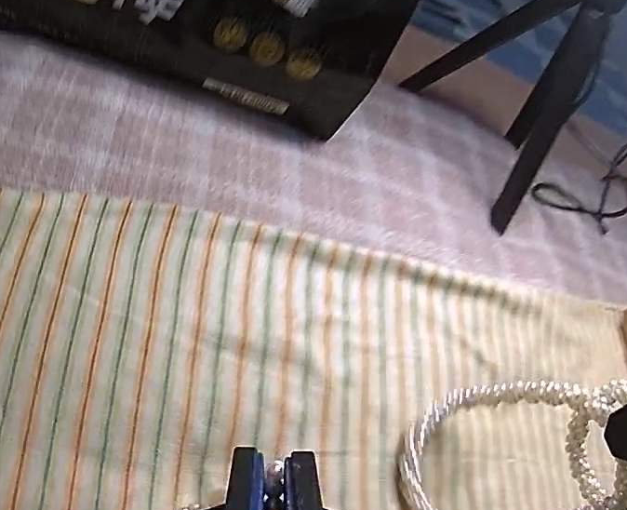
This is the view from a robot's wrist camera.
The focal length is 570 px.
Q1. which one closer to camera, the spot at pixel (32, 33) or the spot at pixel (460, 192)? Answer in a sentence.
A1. The closer one is the spot at pixel (32, 33).

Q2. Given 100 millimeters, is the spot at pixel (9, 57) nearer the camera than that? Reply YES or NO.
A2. NO

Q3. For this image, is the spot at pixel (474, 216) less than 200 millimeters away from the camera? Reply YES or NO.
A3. NO

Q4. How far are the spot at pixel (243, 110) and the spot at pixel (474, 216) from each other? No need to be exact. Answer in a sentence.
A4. It comes to 156 millimeters.

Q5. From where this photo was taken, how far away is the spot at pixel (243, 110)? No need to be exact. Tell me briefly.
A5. Roughly 311 millimeters.

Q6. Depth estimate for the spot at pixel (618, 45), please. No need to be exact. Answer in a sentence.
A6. I'd say 1692 millimeters.

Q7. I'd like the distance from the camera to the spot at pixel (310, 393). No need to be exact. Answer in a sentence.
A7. The camera is 227 millimeters from the spot at pixel (310, 393).

